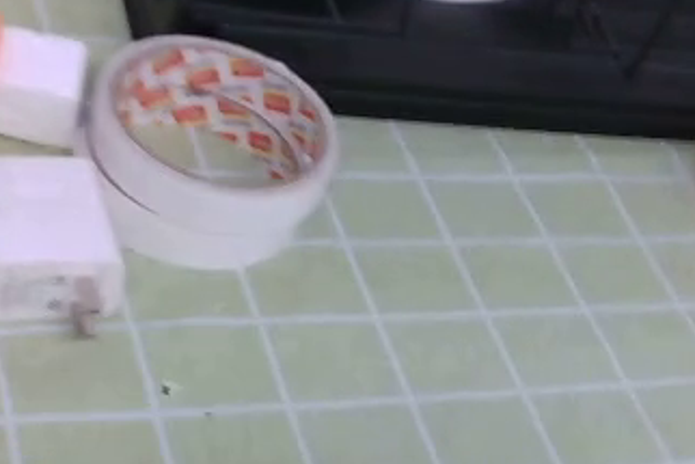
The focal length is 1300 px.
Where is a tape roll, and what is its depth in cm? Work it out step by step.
Location: (216, 87)
Endpoints: (92, 107), (335, 168)
Span in the image = √((335 - 92)² + (168 - 107)²) = 251 px
True span ≈ 9.2 cm
Depth = focal length · true span / span in the image = 1300 · 9.2 / 251 = 47.6 cm
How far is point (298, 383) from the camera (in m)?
0.466
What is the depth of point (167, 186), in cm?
46.6
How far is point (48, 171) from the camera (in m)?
0.460
